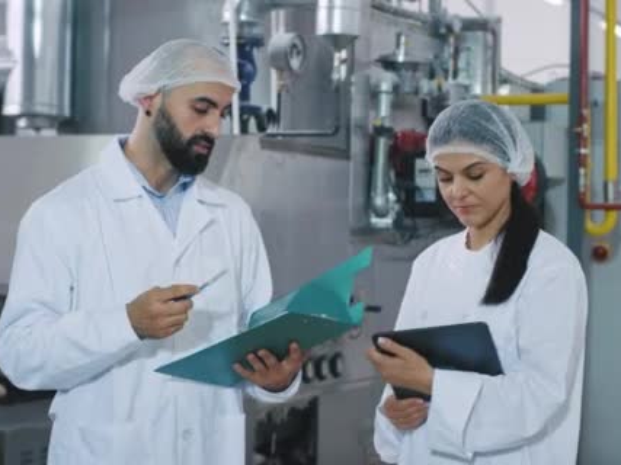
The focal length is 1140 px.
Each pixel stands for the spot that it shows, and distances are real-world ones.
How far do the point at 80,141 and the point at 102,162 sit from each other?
0.79m

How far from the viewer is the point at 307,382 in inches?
113

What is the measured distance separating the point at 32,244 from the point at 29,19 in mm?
1535

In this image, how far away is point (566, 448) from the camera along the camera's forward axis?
179 centimetres

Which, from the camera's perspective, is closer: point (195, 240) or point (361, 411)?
point (195, 240)

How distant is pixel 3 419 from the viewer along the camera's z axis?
2503 millimetres

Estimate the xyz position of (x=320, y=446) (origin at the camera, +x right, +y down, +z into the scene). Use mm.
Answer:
(26, 546, 2904)

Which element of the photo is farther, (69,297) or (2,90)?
(2,90)

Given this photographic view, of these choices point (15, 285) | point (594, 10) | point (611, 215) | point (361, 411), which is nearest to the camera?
point (15, 285)

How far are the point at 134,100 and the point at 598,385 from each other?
269 centimetres

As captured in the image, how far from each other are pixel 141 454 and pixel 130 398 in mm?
92

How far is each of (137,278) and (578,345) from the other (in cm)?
72

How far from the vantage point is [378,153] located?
3311 mm

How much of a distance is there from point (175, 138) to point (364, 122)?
144 cm

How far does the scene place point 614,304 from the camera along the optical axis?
4173 millimetres

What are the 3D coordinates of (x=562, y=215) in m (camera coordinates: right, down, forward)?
(0.97, -0.06, 4.40)

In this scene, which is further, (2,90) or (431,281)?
(2,90)

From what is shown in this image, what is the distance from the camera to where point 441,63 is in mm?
3824

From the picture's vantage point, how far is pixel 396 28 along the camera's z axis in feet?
11.8

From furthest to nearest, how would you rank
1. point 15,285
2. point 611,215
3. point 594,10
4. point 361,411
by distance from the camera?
1. point 594,10
2. point 611,215
3. point 361,411
4. point 15,285

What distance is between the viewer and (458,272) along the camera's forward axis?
1871 mm

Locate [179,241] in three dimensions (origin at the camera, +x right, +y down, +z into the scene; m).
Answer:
(-0.22, 0.02, 1.93)

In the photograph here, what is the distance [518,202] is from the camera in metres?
1.86
